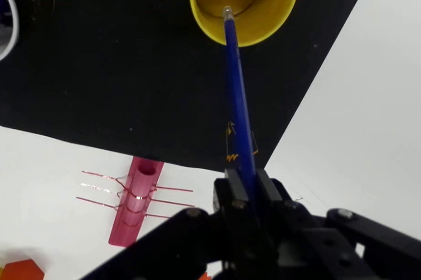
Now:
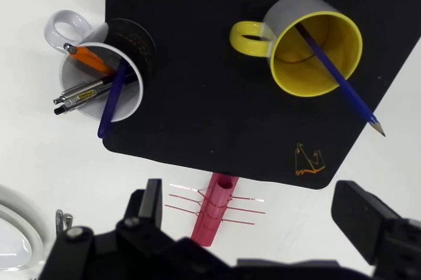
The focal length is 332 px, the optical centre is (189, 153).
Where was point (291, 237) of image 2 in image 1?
hidden
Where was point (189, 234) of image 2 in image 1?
[108, 233]
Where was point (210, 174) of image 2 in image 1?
[130, 158]
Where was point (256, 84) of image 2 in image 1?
[180, 44]
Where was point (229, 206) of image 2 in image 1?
[153, 198]
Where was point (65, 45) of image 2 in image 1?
out of view
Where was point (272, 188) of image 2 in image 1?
[202, 176]
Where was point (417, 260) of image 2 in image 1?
on the gripper
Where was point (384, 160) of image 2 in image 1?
[320, 143]
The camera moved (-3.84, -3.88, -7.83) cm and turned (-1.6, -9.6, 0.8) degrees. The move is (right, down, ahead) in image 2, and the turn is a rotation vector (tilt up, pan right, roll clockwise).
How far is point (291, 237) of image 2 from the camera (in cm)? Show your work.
Match in image 1: hidden, so can't triangulate
Estimated depth: about 60.9 cm
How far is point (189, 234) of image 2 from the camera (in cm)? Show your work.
Match in image 1: (108, 233)
Lens distortion: small
Corrected for the turn = (108, 233) rotated by (1.6, 9.6, -0.8) degrees = (166, 222)
Parallax in x = 166 - 189 = -23 px
Pixels from centre = 166 - 189 = -23 px
Depth = (focal length * move right - pixels from centre * move ahead) / parallax = (332 * (-3.84) - (-23) * (-7.83)) / (-23) = (-1274.88 - 180.09) / (-23) = -1454.97 / (-23) = 63.3 cm
